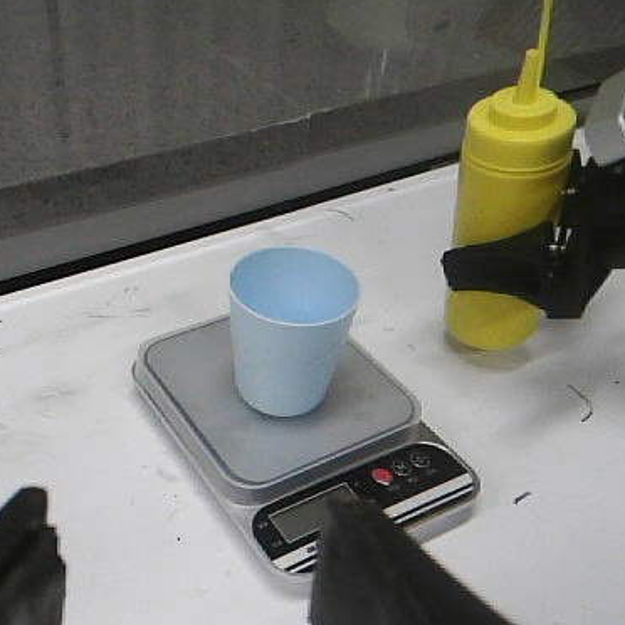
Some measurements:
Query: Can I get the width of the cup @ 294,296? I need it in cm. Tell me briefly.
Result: Somewhere near 6.6 cm.
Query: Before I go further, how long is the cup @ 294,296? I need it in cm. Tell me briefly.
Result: Estimated 10.0 cm.
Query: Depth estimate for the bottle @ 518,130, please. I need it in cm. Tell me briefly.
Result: The depth is 46.9 cm.
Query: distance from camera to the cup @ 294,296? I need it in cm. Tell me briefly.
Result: Roughly 50.6 cm from the viewpoint.
